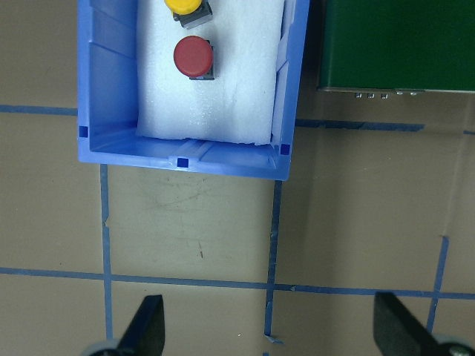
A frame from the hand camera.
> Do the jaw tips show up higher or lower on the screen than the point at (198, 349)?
In the frame, the jaw tips appear higher than the point at (198, 349).
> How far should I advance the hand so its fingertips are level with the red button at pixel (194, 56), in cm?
19 centimeters forward.
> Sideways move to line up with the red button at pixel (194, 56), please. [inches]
Just about 2 inches to the left.
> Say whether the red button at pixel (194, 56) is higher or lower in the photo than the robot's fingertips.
The red button at pixel (194, 56) is higher in the photo.
